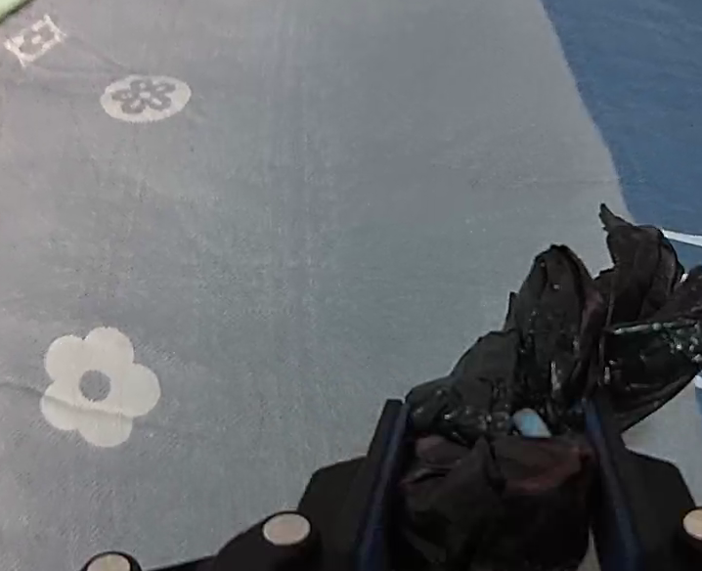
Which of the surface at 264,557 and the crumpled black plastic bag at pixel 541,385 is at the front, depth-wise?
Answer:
That would be the surface at 264,557.
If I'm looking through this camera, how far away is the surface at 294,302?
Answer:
Roughly 22.1 cm.
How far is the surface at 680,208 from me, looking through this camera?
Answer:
It's about 24.0 cm away.
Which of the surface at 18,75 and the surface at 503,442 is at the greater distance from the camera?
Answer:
The surface at 18,75 is the more distant one.
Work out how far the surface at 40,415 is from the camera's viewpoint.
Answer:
Around 19.5 cm.
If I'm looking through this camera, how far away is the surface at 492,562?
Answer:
9.0 cm, roughly.
